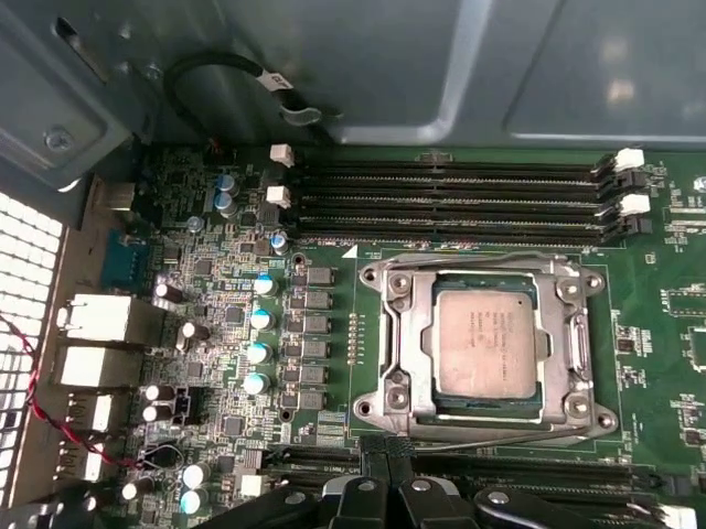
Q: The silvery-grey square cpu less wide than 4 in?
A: Yep
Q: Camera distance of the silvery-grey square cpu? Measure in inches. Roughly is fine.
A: Roughly 7 in
